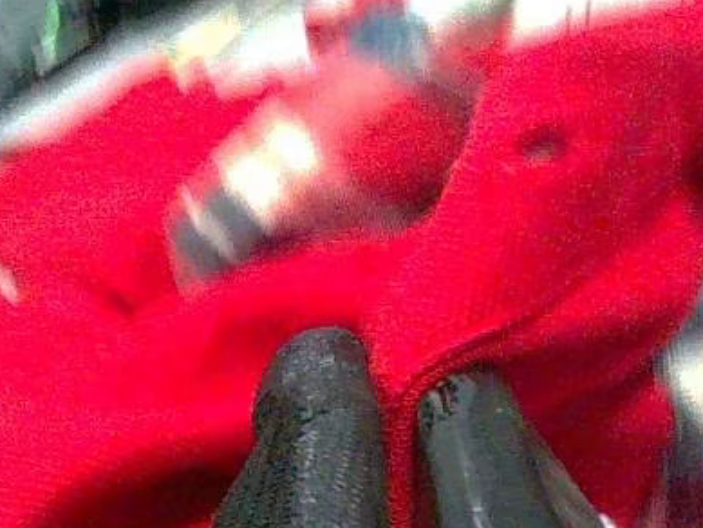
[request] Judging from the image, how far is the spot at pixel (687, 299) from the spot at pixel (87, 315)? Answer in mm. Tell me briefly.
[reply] Estimated: 137 millimeters.
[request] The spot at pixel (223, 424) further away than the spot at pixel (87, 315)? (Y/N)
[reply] N.
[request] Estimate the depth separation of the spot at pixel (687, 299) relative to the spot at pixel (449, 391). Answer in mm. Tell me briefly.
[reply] About 29 millimeters.
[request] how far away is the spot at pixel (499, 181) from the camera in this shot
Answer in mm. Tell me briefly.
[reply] 93 millimeters, roughly.
